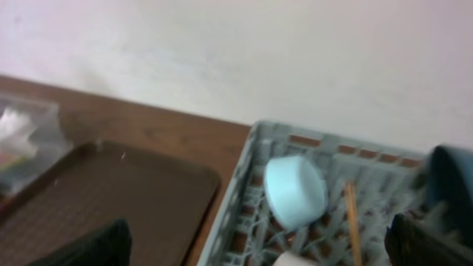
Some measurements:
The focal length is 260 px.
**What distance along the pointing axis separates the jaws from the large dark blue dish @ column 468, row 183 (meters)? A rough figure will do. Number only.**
0.16

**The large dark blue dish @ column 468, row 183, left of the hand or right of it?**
right

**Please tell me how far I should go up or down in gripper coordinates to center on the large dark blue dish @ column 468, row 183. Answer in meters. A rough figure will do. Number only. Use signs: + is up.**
-0.08

